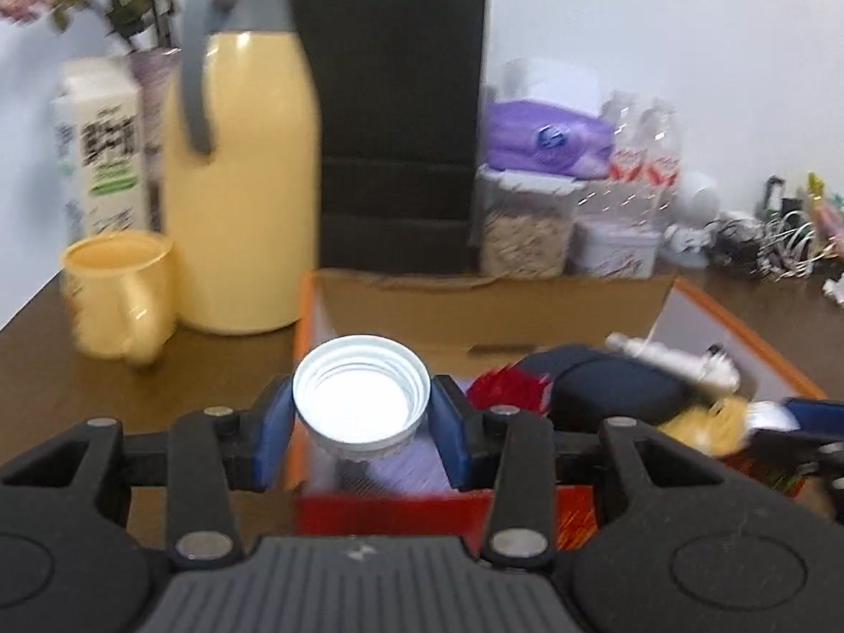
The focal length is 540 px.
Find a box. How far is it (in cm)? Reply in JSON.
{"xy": [465, 328], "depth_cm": 43.1}
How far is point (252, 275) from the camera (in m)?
0.43
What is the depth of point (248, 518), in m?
0.26
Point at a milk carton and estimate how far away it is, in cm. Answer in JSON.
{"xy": [97, 104], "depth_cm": 45.1}
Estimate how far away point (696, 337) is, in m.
0.38
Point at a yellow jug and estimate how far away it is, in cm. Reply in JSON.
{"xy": [241, 120], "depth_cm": 39.0}
